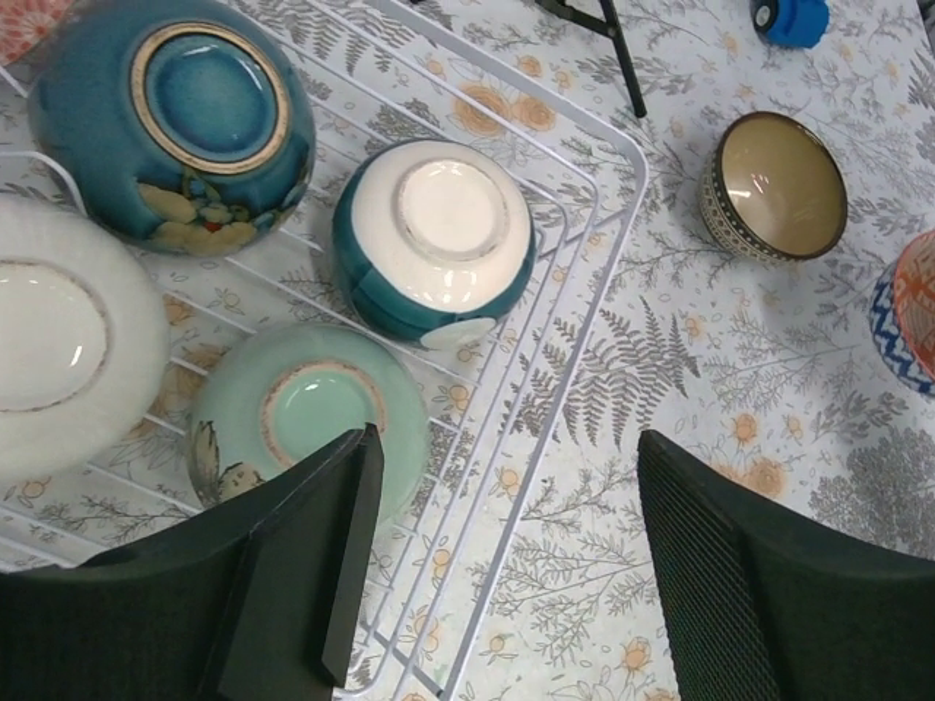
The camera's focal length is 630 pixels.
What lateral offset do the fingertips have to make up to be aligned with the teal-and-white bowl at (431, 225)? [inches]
1.5 inches left
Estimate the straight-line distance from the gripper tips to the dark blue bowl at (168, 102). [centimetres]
20.8 centimetres
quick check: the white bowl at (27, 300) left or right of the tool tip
left
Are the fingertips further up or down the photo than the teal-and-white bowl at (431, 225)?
down
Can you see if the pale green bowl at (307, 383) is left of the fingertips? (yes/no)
yes
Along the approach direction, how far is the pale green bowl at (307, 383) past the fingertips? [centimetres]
8.2 centimetres
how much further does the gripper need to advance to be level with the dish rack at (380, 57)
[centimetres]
34.1 centimetres
